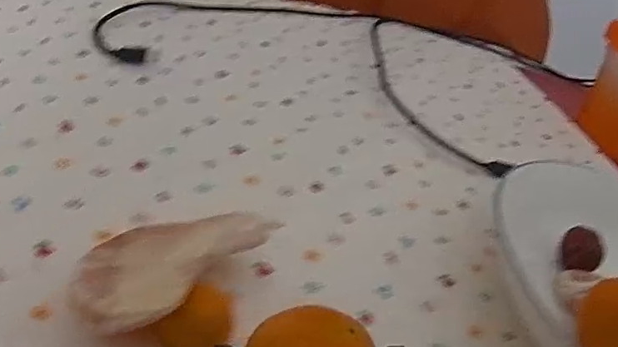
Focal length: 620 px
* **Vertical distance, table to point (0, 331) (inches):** 0.0
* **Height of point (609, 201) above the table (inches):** 1.2
